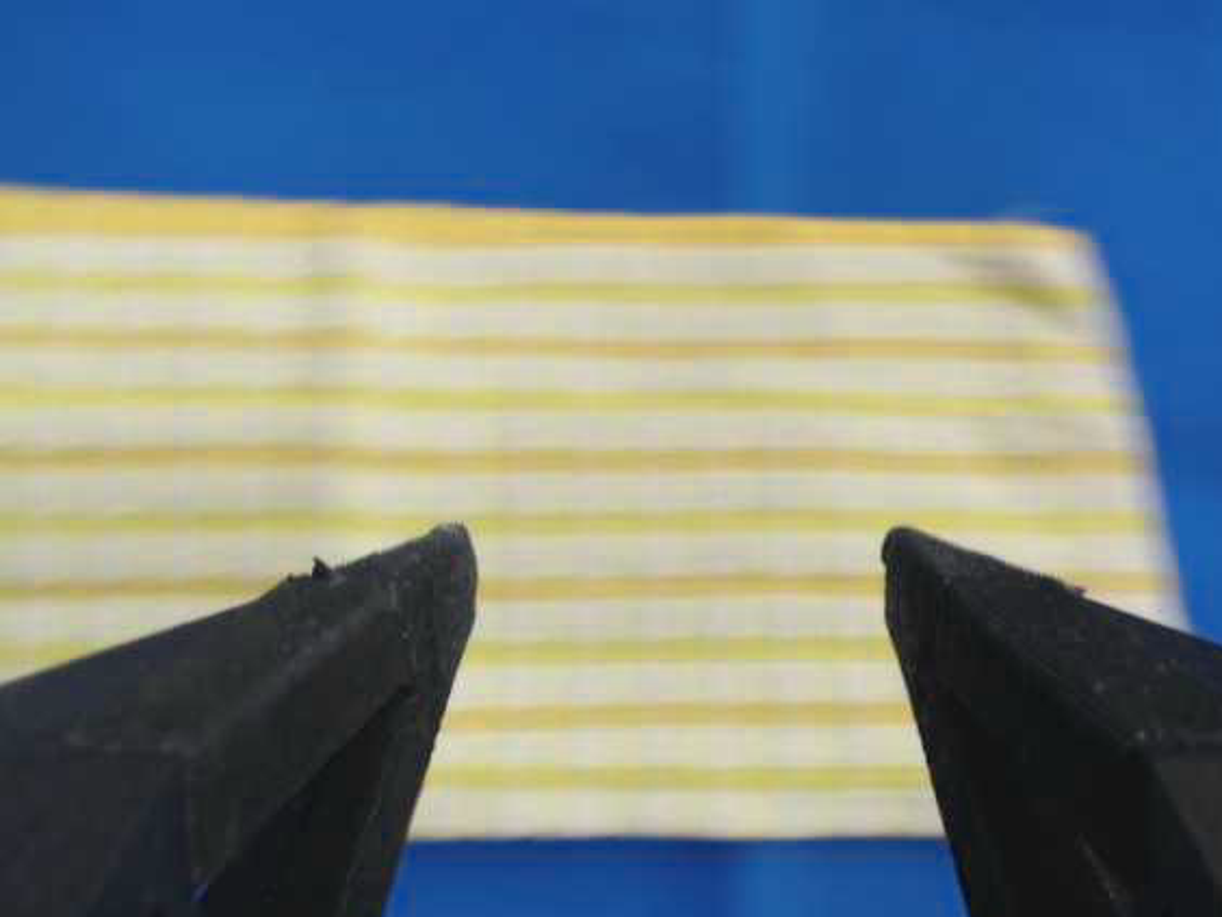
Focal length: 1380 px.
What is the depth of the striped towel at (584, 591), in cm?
29.7
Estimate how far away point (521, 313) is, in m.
0.295
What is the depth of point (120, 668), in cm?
9.6
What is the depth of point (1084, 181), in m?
0.322
